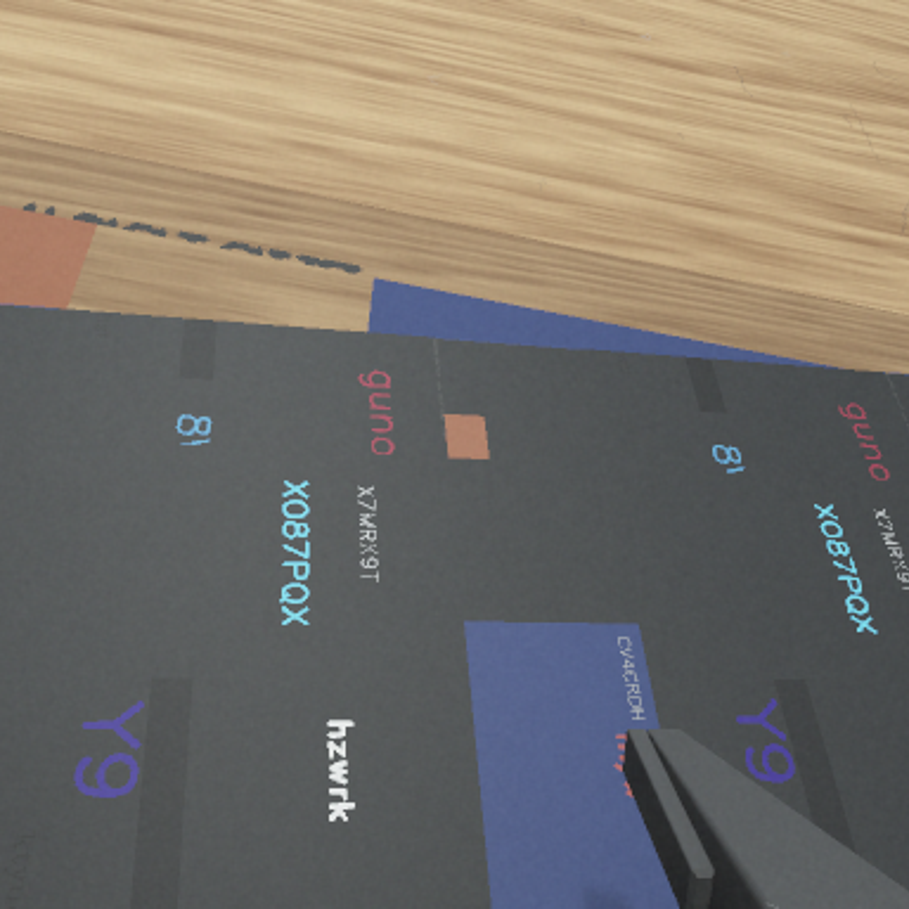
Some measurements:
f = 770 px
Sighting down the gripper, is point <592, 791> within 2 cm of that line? no
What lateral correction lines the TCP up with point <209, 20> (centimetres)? left by 3.4 cm
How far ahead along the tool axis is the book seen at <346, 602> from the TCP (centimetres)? 2.9 cm
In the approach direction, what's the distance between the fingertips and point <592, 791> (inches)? 0.6 in
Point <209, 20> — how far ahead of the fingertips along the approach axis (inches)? 5.5 in
